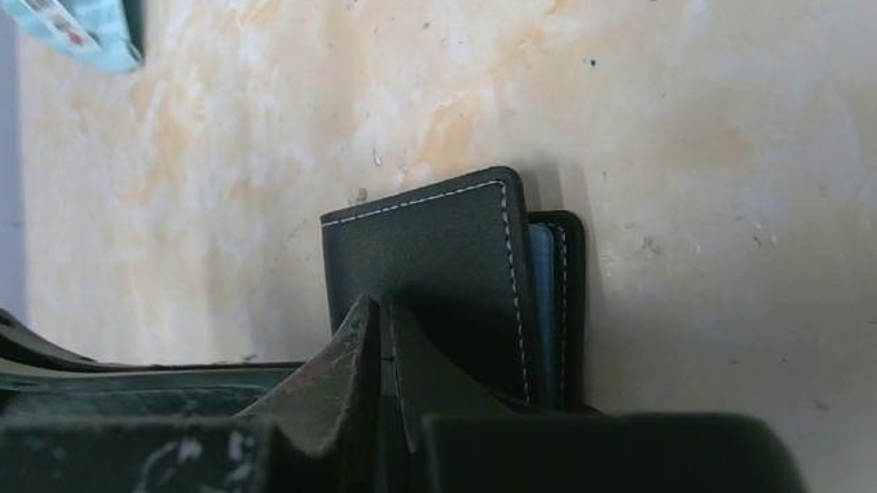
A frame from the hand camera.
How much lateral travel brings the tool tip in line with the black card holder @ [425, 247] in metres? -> right: 0.009
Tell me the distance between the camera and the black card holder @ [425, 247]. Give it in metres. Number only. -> 0.145
